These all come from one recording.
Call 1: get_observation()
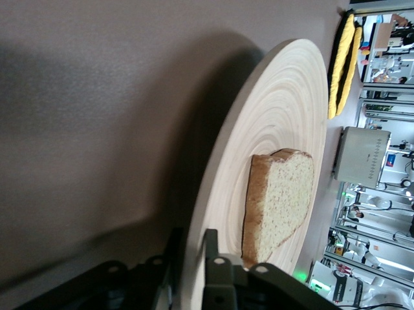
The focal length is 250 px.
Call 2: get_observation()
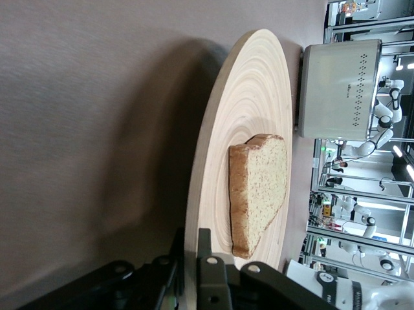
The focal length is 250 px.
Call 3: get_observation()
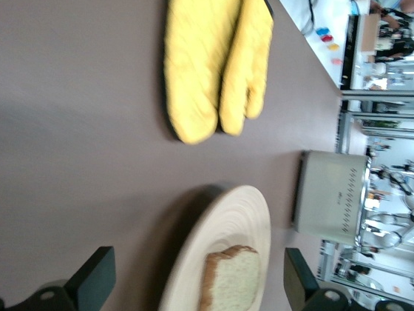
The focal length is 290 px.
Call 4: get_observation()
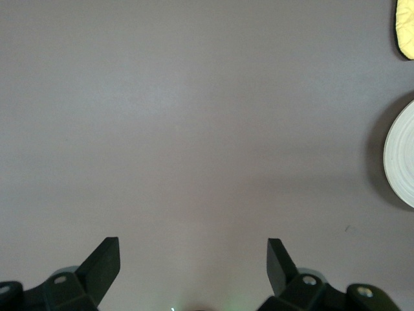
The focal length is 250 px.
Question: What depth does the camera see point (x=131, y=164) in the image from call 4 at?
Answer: approximately 64.0 cm

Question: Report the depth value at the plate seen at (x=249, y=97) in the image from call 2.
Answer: approximately 24.3 cm

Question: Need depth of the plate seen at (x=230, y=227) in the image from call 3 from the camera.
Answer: approximately 41.5 cm

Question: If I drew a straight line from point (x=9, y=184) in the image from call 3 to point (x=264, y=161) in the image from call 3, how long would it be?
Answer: approximately 46.6 cm

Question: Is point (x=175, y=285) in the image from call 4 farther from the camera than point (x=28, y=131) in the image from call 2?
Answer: yep

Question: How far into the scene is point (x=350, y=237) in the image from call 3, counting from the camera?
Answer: approximately 73.4 cm

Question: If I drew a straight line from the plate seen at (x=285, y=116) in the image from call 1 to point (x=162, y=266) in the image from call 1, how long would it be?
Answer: approximately 20.2 cm

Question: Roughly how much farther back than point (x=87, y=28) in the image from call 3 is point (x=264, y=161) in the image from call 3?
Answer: approximately 36.6 cm

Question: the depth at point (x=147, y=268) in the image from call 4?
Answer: approximately 68.7 cm

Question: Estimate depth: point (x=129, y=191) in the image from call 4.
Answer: approximately 65.3 cm

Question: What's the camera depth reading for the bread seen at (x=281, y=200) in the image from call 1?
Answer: approximately 27.2 cm

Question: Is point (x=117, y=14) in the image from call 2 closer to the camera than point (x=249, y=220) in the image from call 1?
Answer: yep

